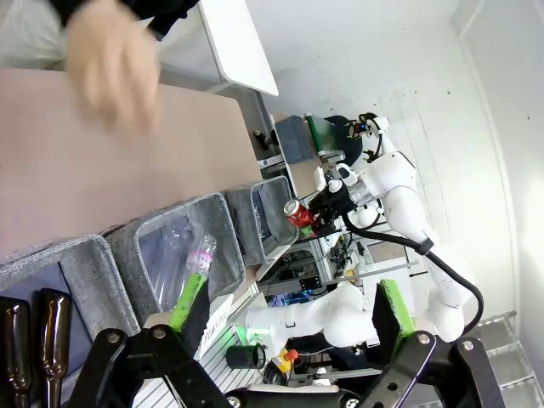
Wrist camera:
(1) Quick one: depth of the red can at [302, 214] in cm? Leave out the unit.
Solution: 84
(2) I want to know how far the spot at pixel [429, 127] is from the red can at [302, 214]. Answer in cm. Leave out the unit.
Solution: 314
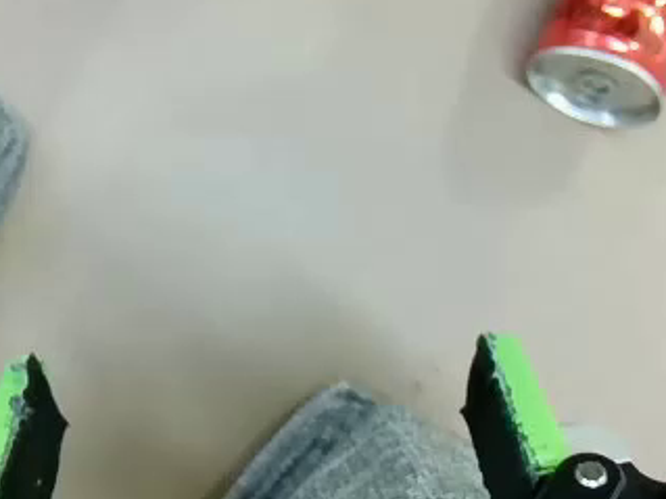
(3) Quick one: depth of the spot at pixel [46, 211] in cm? Leave out the unit.
Solution: 24
(4) I want to know how far the spot at pixel [46, 211] is from the spot at pixel [552, 358]. Answer in cm. Leave out the unit.
Solution: 19
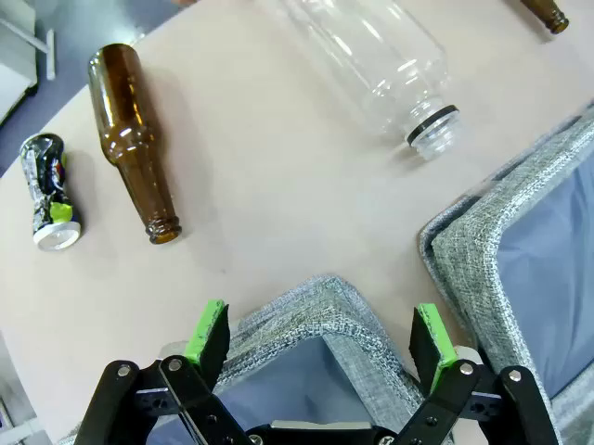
(5) Quick one: depth of the dark can at [48, 189] in cm? Leave out the unit.
Solution: 25
(6) I want to know how far the spot at pixel [326, 361] is from the spot at pixel [396, 230]. Answer in cm. Leave out the unit.
Solution: 11
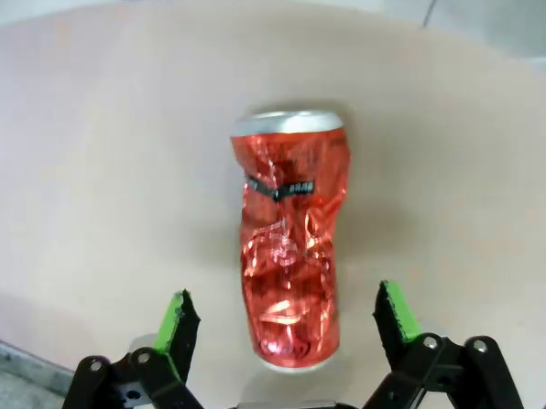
(7) Quick one: depth of the spot at pixel [166, 118] in cm? Leave out the unit.
Solution: 17
(8) I want to know how far the spot at pixel [67, 136] is from the red can at [290, 263]. Answer in cm. Leave out the unit.
Solution: 16
